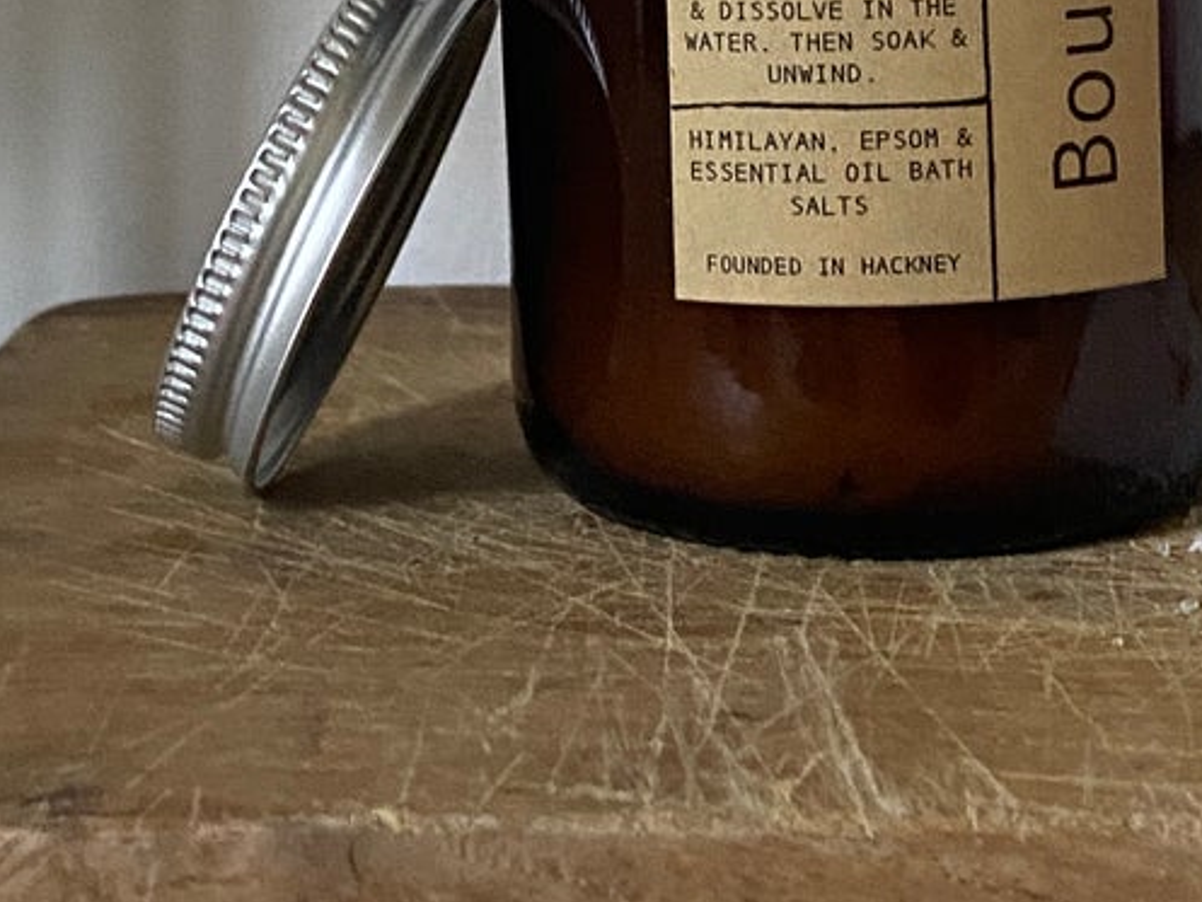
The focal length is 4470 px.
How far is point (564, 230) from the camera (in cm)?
45.6
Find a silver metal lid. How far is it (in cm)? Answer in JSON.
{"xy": [320, 216], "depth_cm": 45.9}
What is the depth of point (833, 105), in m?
0.43
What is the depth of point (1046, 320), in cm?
43.9
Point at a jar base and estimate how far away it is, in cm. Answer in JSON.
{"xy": [879, 528], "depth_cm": 44.3}
